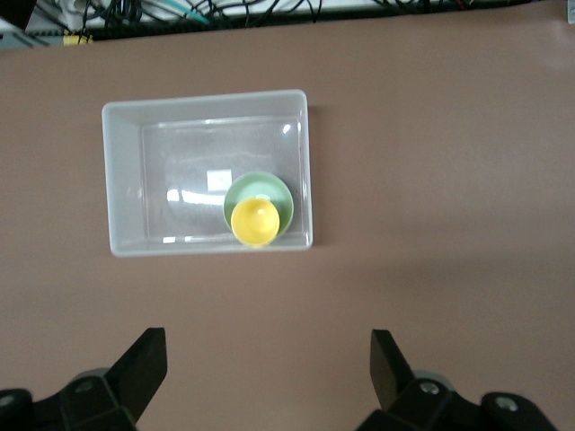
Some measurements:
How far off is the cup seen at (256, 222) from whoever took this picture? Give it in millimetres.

548 mm

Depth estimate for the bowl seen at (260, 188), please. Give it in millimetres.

624 mm

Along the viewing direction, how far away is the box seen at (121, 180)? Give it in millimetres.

580 mm

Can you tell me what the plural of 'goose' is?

Geese

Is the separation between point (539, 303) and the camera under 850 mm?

yep

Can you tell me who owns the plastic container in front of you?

No, I can't tell from a photo

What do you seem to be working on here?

Possibly sorting dishes with a bin

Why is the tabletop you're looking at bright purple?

The tabletop isn't purple; it's a brownish tan.

